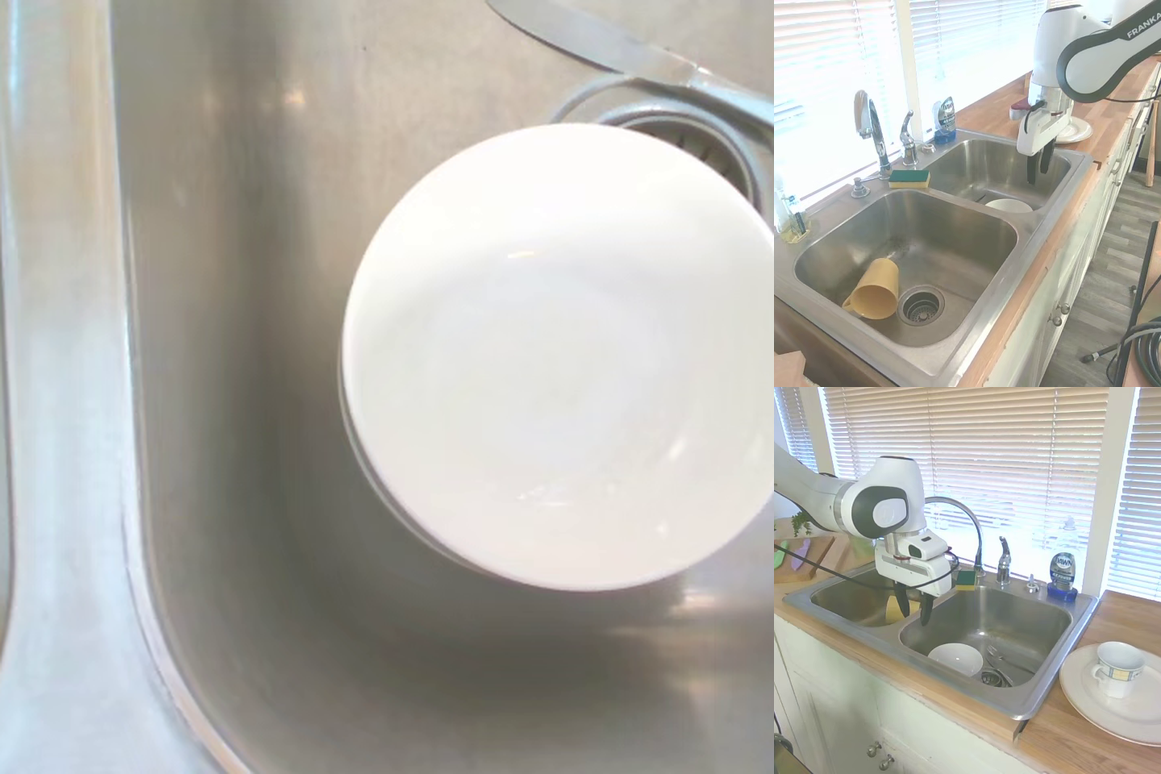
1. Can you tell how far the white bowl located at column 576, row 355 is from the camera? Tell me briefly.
It's about 32.2 centimeters away.
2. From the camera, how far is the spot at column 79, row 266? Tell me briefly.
The spot at column 79, row 266 sits about 21.5 centimeters away.
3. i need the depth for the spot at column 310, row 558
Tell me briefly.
Somewhere near 38.1 centimeters.
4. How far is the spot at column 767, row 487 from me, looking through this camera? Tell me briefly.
About 30.1 centimeters.
